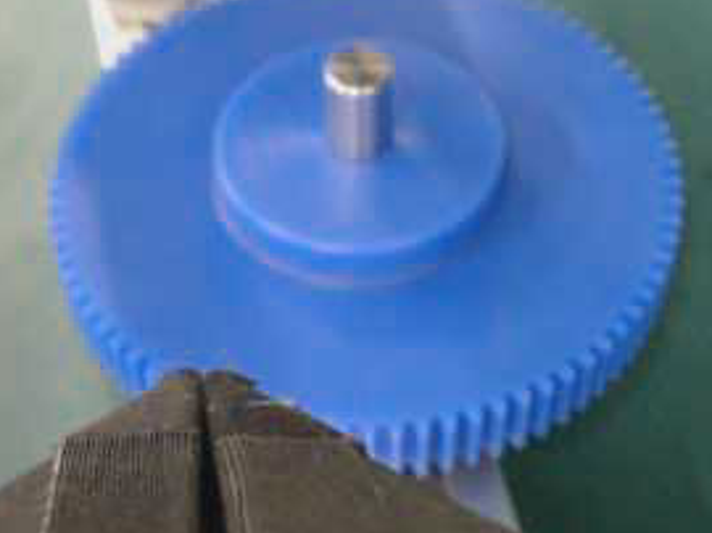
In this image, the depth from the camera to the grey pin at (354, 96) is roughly 30.3 centimeters.
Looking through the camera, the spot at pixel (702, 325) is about 36.4 centimeters away.
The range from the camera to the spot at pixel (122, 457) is 12.7 centimeters.
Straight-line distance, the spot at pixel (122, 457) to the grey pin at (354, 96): 18.2 centimeters.
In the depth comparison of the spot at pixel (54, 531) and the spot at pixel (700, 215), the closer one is the spot at pixel (54, 531).
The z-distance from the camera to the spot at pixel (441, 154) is 31.7 centimeters.
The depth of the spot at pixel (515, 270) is 31.1 centimeters.
